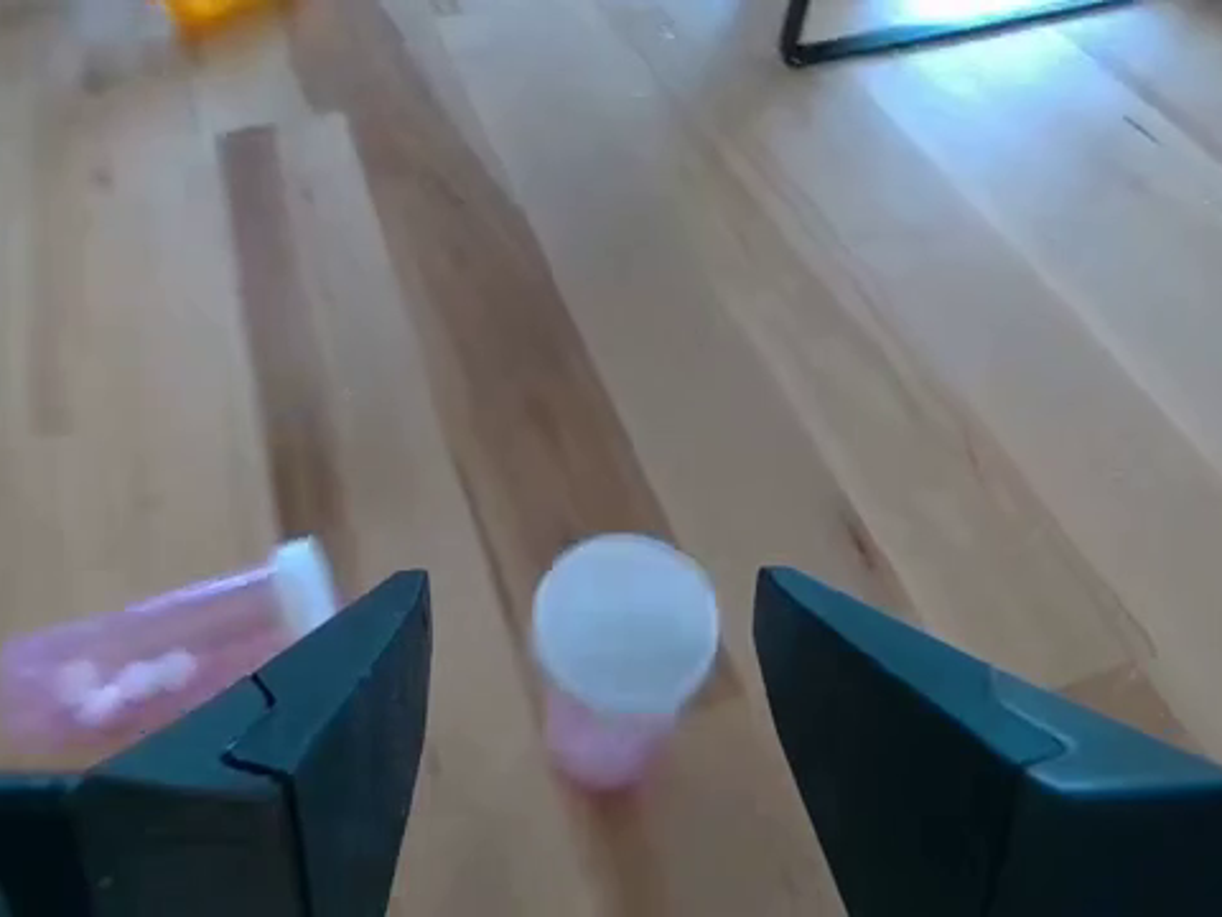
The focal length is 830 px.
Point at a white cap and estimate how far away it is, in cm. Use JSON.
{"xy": [627, 620], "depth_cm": 12.2}
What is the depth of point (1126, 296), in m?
0.232
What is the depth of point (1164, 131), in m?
0.273
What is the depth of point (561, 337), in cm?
22.4
